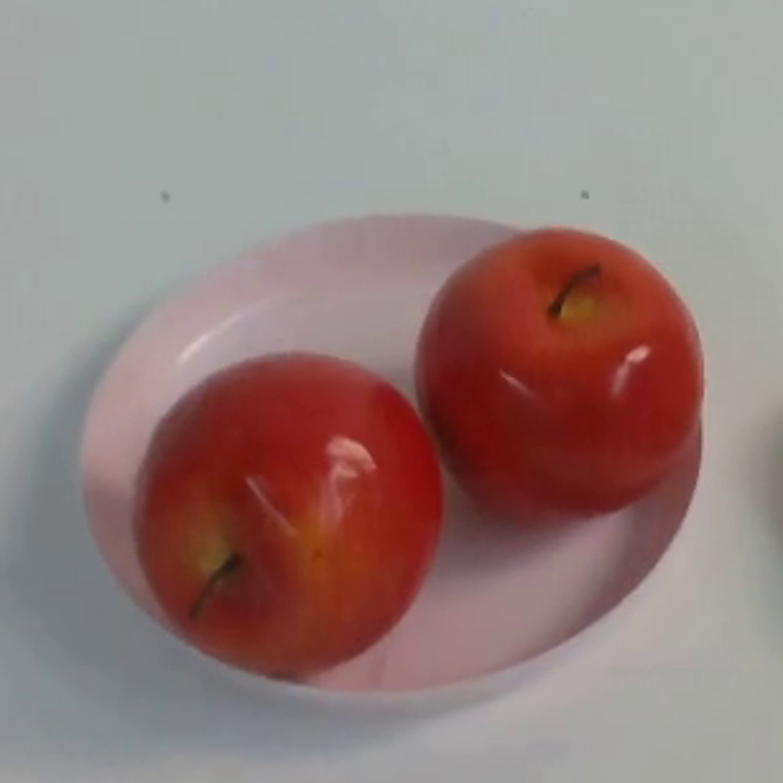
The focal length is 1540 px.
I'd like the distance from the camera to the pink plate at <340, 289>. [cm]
51.7 cm
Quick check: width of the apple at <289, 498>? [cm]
7.5 cm
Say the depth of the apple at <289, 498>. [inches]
14.3 in
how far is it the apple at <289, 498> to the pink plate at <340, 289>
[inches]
6.3 in
